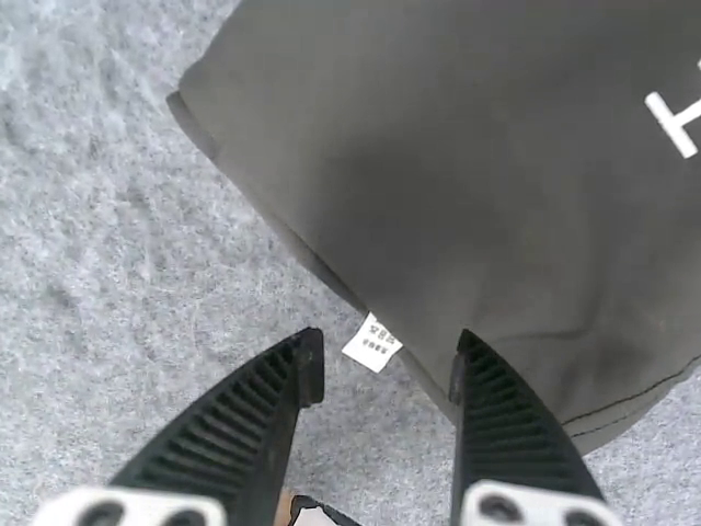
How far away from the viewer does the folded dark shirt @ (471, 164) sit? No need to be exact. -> Roughly 13 centimetres.
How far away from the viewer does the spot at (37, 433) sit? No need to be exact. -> Roughly 23 centimetres.
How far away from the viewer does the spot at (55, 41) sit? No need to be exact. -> Roughly 16 centimetres.
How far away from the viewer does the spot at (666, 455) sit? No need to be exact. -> Roughly 23 centimetres.
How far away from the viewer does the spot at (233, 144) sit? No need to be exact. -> Roughly 12 centimetres.
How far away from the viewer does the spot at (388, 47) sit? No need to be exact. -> Roughly 12 centimetres.
